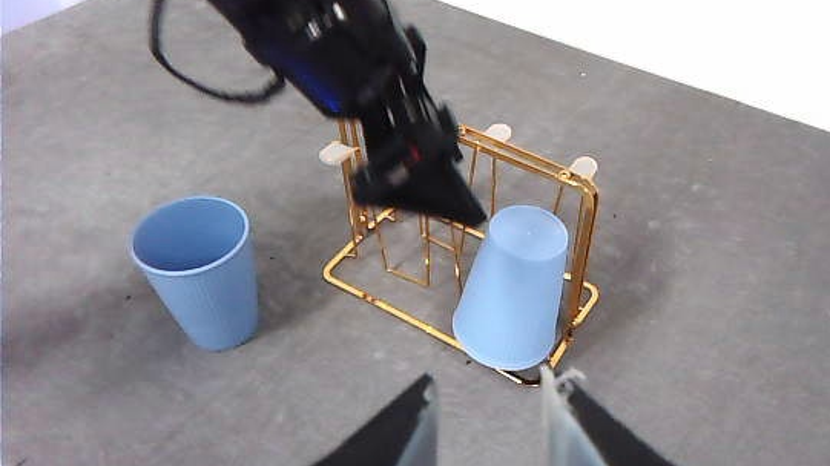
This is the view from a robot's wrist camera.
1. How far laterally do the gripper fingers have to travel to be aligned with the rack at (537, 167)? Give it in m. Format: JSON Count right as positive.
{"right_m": 0.025}
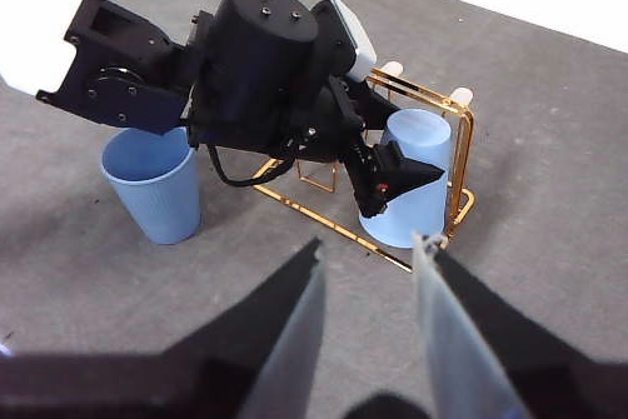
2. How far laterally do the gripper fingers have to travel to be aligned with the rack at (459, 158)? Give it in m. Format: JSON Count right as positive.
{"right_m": 0.076}
